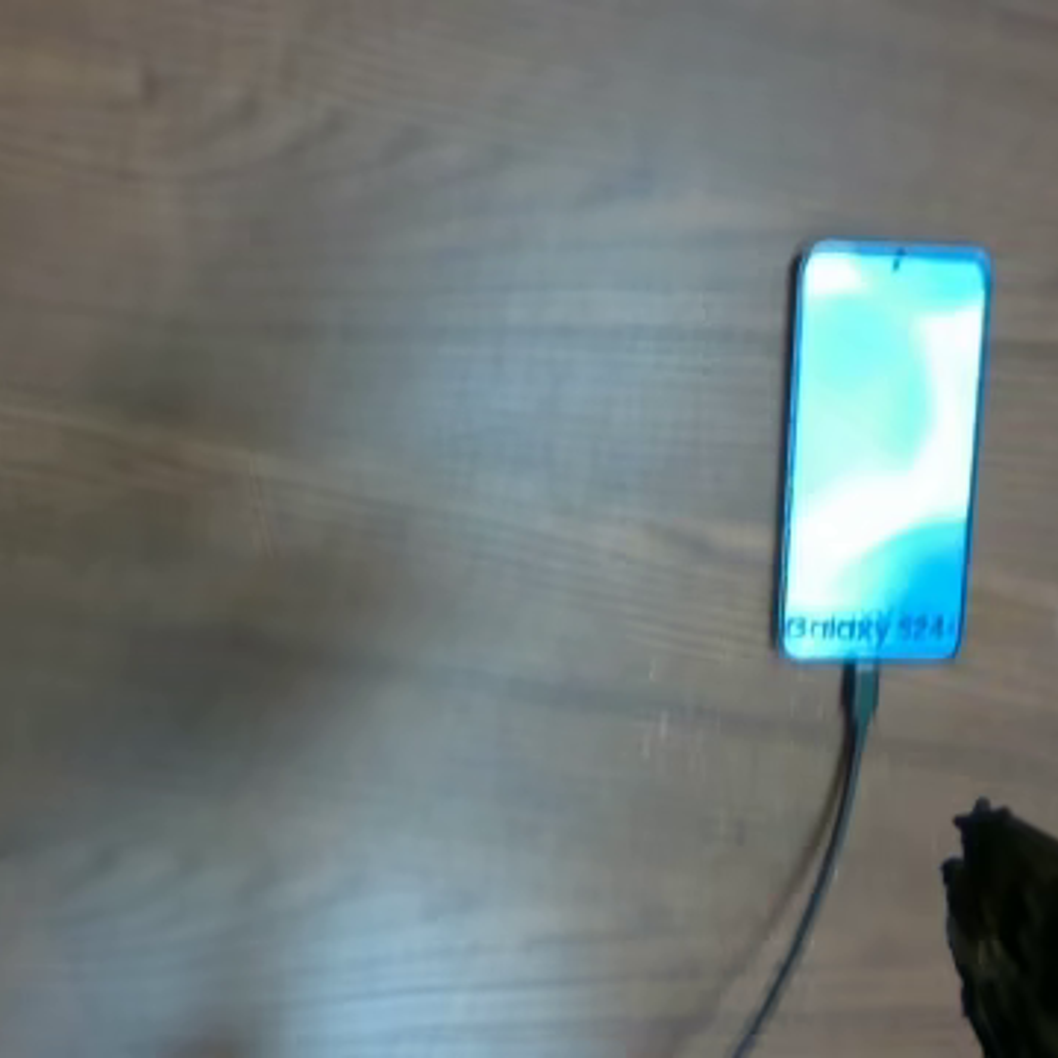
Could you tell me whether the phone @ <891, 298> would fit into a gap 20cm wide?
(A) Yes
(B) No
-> A
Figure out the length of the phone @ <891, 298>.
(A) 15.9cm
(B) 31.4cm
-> A
